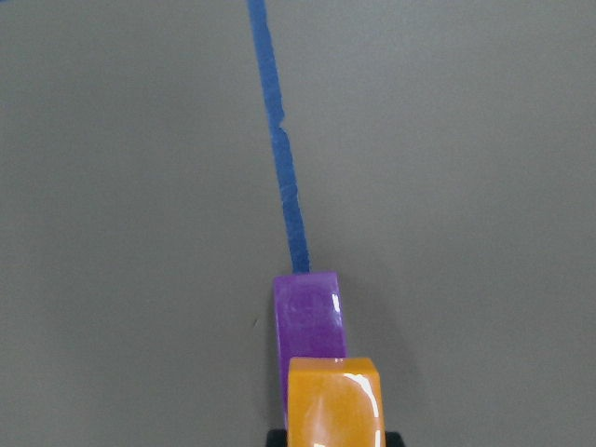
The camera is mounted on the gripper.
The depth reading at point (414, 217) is 22.9cm.
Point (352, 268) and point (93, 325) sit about 14.0cm from each other.
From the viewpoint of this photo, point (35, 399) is 22.5cm away.
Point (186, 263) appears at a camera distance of 22.9cm.
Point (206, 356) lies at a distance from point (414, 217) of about 13.2cm.
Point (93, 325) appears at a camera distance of 22.8cm.
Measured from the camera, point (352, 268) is 22.8cm away.
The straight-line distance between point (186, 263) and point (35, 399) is 10.6cm.
